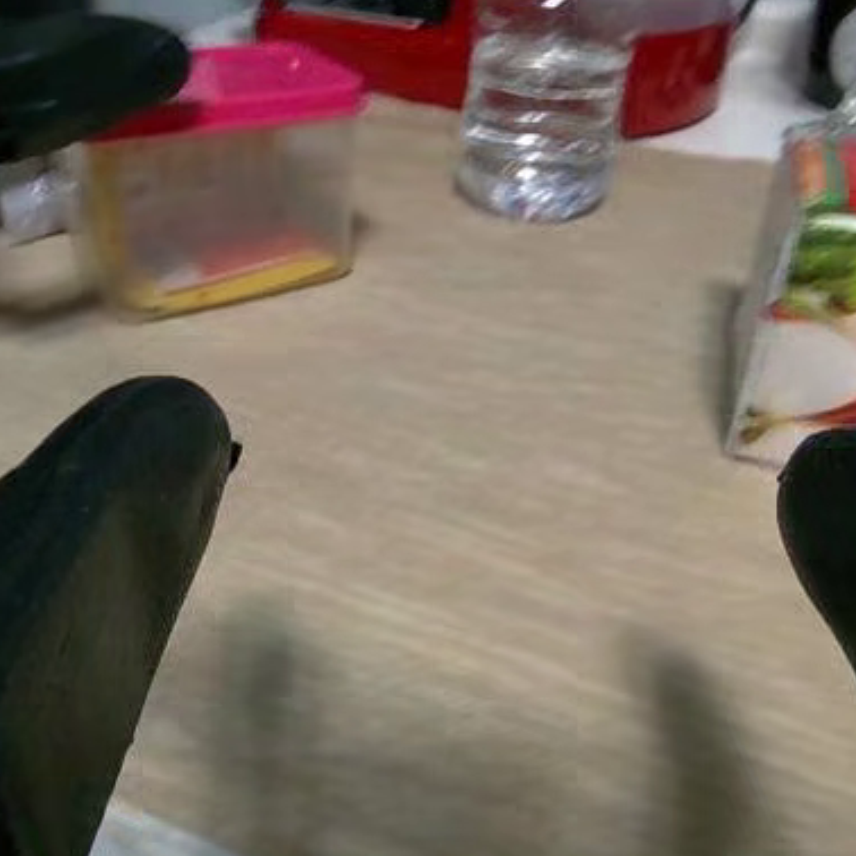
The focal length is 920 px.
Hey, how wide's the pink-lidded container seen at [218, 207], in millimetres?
The pink-lidded container seen at [218, 207] is approximately 75 mm in width.
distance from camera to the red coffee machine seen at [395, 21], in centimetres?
The red coffee machine seen at [395, 21] has a depth from the camera of 45.2 cm.
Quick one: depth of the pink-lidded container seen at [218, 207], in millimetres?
The distance between the lens and the pink-lidded container seen at [218, 207] is 257 mm.
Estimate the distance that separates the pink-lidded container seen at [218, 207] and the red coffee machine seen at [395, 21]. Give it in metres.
The distance from the pink-lidded container seen at [218, 207] to the red coffee machine seen at [395, 21] is 0.236 m.
